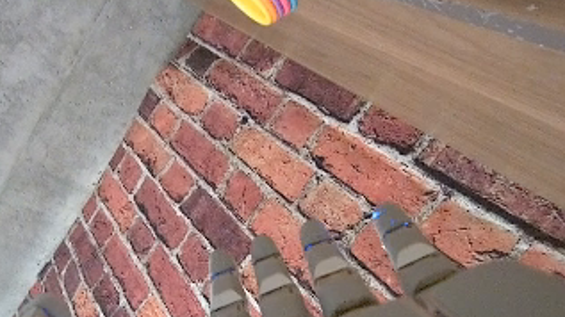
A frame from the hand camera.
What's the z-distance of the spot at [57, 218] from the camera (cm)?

92.4 centimetres

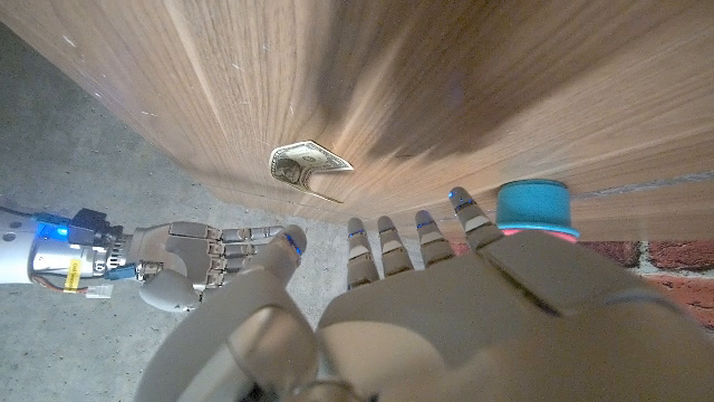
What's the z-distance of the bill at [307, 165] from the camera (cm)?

30.6 centimetres

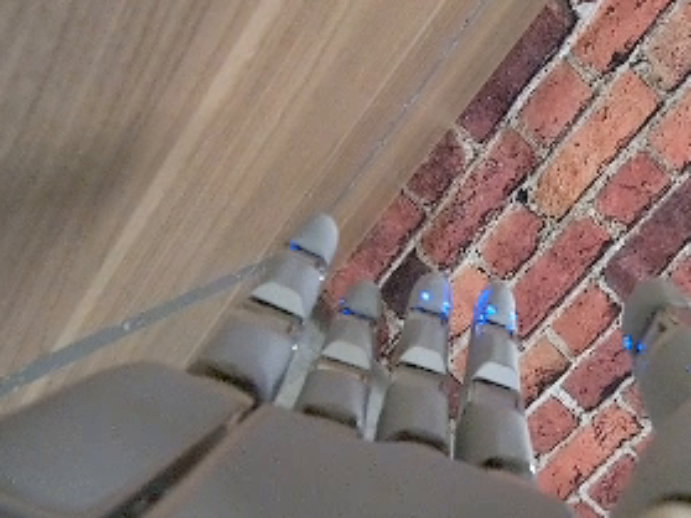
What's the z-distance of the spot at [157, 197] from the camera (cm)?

26.5 centimetres

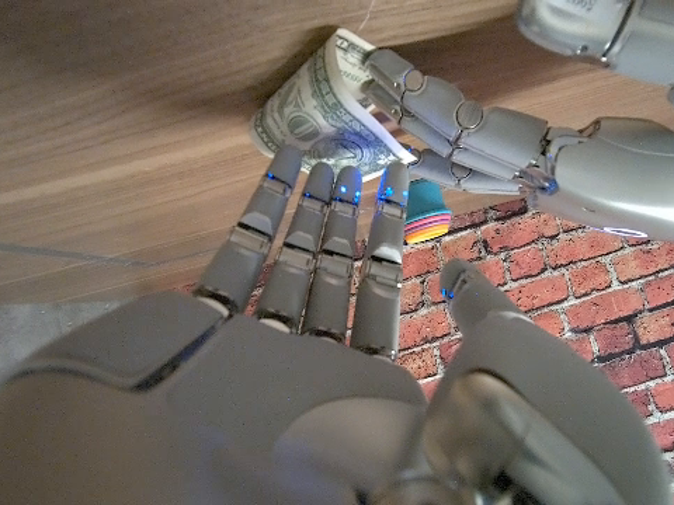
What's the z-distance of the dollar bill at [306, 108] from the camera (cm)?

15.4 centimetres

